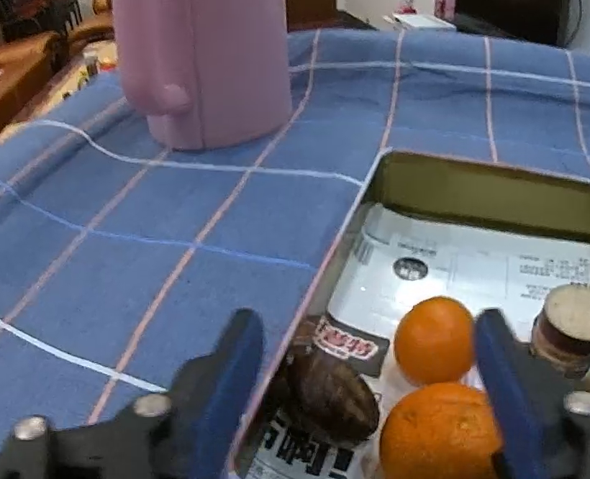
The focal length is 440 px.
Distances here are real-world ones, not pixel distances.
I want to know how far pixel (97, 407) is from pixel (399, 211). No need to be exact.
20 centimeters
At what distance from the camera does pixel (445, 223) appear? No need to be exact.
26 centimeters
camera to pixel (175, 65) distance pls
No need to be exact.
31 centimeters
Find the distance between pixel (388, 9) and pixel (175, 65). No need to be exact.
327 centimeters
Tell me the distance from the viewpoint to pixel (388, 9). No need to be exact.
302 centimeters
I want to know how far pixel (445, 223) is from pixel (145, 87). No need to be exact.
22 centimeters
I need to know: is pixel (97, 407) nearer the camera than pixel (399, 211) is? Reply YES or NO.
YES
